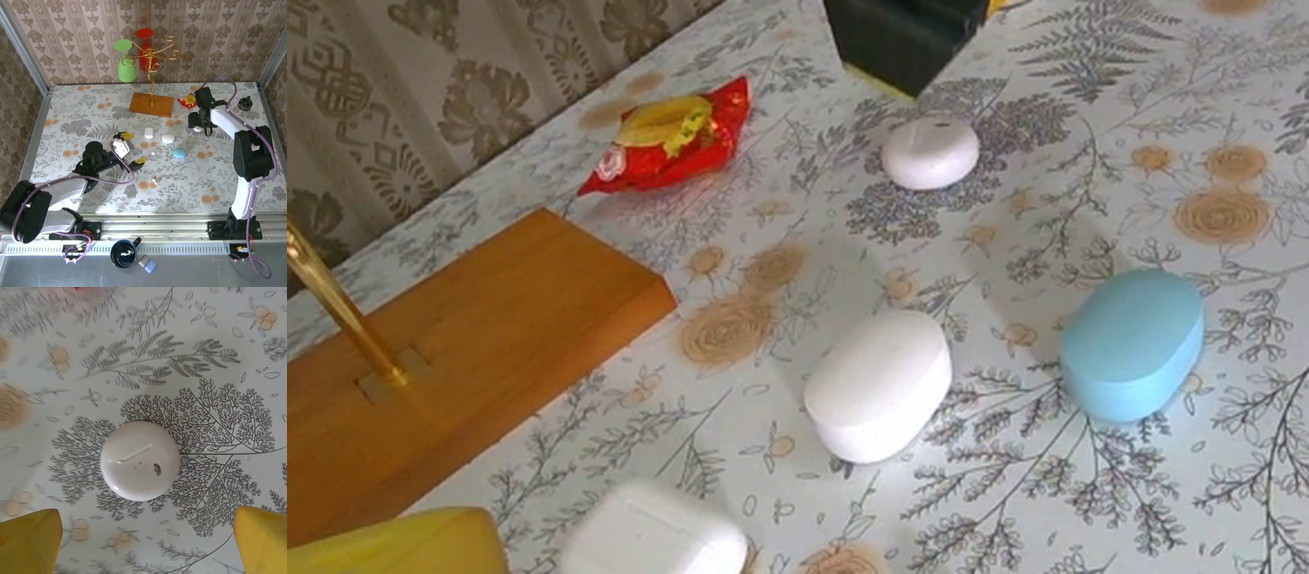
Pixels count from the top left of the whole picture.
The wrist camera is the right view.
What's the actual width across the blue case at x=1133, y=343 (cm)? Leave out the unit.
4.2
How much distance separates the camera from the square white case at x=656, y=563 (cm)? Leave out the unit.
26.7
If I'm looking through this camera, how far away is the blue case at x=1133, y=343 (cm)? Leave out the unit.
29.4
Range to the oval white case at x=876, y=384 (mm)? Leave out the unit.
302
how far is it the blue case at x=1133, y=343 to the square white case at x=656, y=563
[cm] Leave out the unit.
16.7
